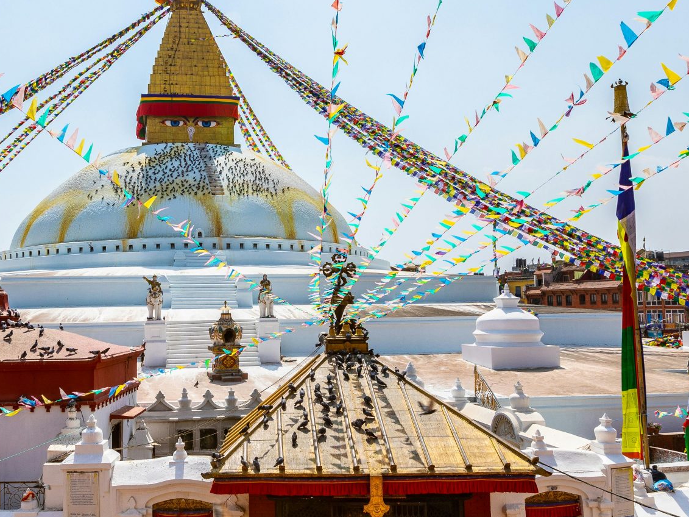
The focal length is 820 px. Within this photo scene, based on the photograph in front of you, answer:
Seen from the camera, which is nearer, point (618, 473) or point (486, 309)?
point (618, 473)

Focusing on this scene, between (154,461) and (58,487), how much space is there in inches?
48.5

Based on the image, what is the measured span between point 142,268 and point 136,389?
43.8 feet

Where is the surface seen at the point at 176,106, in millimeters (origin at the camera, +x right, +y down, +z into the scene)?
(-6987, -6288, 33366)

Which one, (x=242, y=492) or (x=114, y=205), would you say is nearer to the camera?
(x=242, y=492)

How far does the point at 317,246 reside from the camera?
31.0 m

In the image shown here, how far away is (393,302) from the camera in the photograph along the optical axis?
87.7ft

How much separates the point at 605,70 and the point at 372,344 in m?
13.7

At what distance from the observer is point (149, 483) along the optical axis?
8056 mm

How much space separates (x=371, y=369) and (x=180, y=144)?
25.8m

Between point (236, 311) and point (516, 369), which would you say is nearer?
point (516, 369)

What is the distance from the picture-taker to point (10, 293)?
2532 cm

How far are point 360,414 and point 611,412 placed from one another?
10.3m

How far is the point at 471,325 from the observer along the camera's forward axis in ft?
77.2

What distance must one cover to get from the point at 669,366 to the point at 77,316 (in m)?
15.8

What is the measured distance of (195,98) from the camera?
1321 inches

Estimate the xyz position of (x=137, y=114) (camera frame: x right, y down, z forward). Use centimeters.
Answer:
(-894, -621, 3452)

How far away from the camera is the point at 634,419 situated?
1147 centimetres

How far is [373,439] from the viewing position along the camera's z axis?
7.27 meters

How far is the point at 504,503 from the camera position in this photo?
8012 millimetres

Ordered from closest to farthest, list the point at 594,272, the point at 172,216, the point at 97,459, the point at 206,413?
1. the point at 97,459
2. the point at 206,413
3. the point at 594,272
4. the point at 172,216

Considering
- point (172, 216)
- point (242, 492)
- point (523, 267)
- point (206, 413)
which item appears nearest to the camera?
point (242, 492)

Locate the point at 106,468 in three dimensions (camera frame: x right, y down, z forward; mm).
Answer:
(-2413, 2124, 8095)
